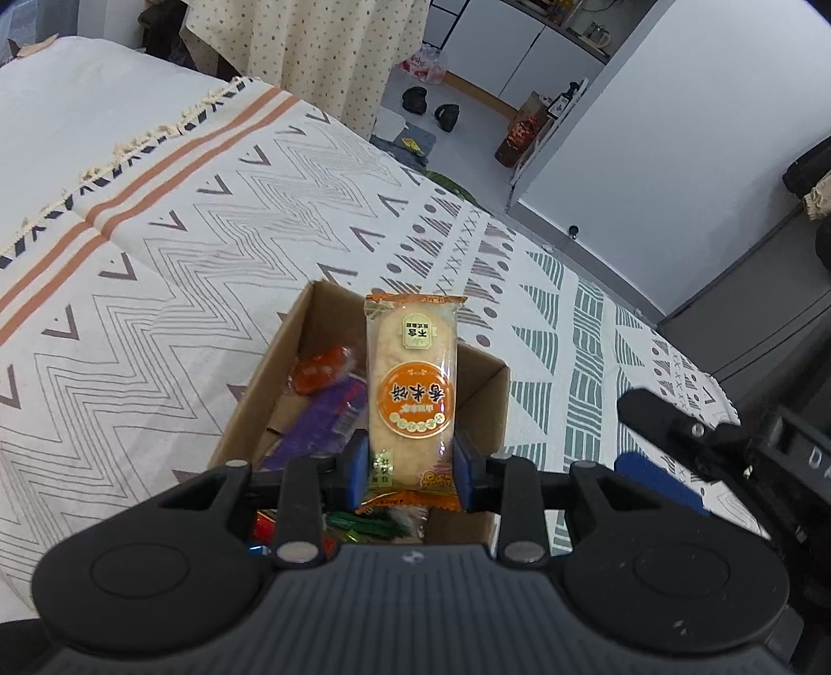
| 3D dist the brown cardboard box near [327, 317] to the red-orange plastic snack packet near [327, 368] | 37 mm |
| the red-orange plastic snack packet near [327, 368] - width | 24 mm |
| depth of the red-orange plastic snack packet near [327, 368] | 270 mm |
| the brown cardboard box near [327, 317] depth from viewpoint | 273 mm |
